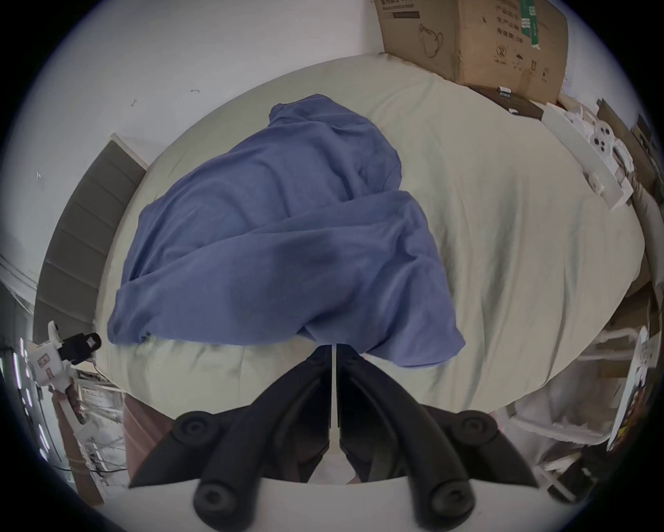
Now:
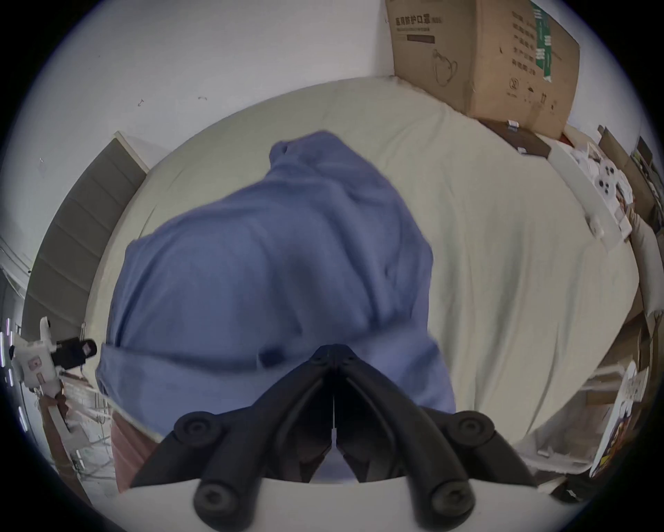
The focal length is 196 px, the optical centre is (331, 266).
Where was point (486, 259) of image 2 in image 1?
[477, 197]
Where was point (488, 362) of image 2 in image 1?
[492, 293]
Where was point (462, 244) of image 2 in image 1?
[452, 185]
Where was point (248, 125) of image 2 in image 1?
[243, 109]
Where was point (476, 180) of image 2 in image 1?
[464, 134]
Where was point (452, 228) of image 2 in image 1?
[442, 172]
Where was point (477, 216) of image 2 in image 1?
[466, 162]
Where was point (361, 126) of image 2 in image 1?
[351, 97]
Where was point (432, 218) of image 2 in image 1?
[421, 164]
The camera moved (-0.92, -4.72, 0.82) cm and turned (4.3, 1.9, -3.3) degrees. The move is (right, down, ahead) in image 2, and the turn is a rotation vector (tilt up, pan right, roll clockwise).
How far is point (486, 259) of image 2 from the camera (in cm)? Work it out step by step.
In image 1: (477, 197)
Lens distortion: too large to triangulate
Estimated depth ≈ 17.8 cm
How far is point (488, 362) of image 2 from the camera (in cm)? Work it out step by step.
In image 1: (492, 293)
Lens distortion: too large to triangulate
Estimated depth ≈ 13.4 cm
